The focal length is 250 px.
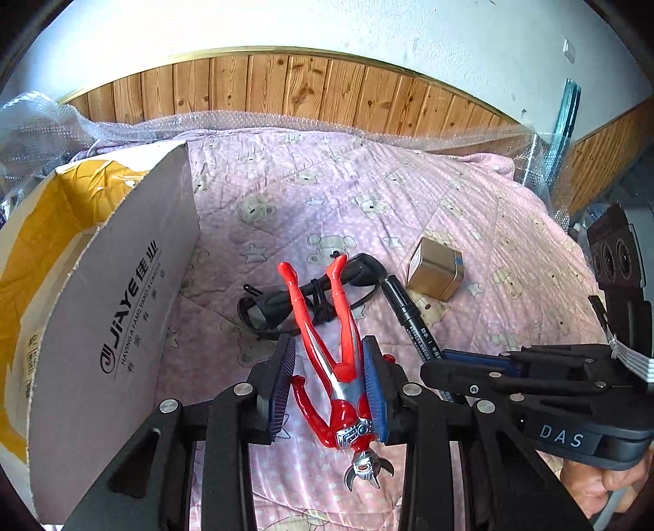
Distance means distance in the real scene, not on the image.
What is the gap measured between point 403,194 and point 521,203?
43.7cm

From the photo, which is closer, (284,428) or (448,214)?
(284,428)

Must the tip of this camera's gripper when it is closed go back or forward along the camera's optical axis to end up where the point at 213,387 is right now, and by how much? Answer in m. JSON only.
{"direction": "forward", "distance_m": 0.040}

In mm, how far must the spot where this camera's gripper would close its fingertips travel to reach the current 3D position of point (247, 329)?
107

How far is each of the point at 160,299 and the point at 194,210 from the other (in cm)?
11.8

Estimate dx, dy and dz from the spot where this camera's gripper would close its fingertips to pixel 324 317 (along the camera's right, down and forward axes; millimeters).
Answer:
(-2, 2, 97)

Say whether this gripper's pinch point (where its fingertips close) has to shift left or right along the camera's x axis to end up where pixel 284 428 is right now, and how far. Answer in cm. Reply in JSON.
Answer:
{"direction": "left", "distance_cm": 3.1}

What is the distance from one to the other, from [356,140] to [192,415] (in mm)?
651

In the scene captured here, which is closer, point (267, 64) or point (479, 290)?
point (479, 290)

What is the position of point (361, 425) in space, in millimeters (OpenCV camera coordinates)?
(15, 63, 92)

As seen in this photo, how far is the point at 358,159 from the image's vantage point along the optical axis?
1.604ft

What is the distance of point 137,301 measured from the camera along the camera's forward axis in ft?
0.458

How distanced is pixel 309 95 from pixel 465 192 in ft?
1.440

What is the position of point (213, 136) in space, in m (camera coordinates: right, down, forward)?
(-0.275, -0.340, 0.494)

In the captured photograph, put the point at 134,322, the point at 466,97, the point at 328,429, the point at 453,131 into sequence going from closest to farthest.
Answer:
1. the point at 328,429
2. the point at 134,322
3. the point at 466,97
4. the point at 453,131

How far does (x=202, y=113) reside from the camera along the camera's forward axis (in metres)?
0.447

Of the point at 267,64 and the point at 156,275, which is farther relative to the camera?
the point at 267,64

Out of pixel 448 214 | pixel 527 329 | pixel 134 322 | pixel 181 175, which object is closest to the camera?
pixel 134 322

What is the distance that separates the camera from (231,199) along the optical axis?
1.093ft

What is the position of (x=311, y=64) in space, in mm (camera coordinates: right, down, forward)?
(-36, -494, 428)

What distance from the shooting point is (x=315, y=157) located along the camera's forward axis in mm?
469

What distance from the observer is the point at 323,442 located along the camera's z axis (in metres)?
0.101

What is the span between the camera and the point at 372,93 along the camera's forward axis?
50.7 cm

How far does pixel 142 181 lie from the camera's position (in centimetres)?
13.3

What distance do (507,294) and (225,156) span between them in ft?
1.799

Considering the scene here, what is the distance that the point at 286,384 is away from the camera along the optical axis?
9.5cm

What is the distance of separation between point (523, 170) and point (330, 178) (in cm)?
82.2
